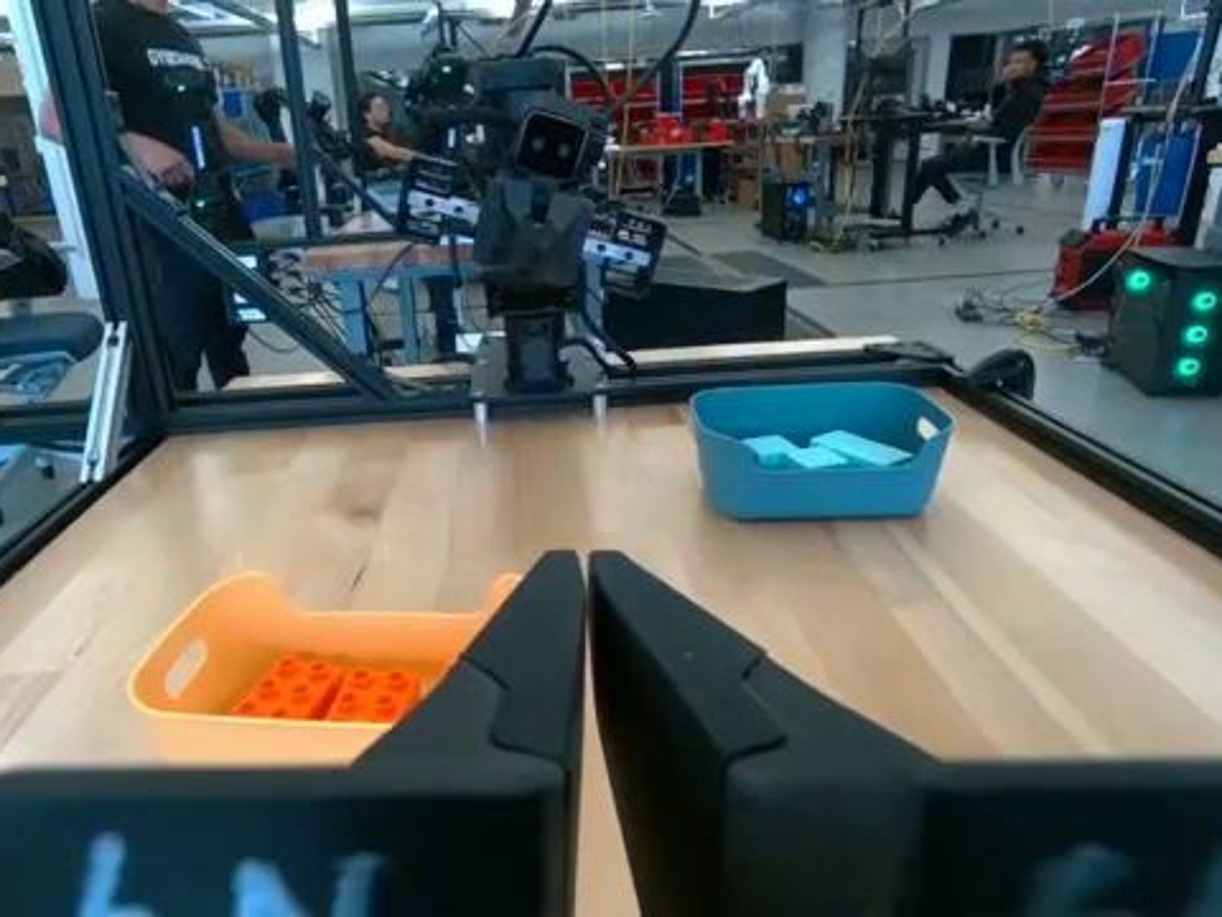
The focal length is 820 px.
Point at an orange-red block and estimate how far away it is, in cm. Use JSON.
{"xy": [380, 691], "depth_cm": 36.1}
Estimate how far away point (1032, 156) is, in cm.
510.4
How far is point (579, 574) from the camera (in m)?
0.099
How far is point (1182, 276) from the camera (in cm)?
290.5
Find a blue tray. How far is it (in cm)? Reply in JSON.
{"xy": [874, 408], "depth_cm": 56.4}
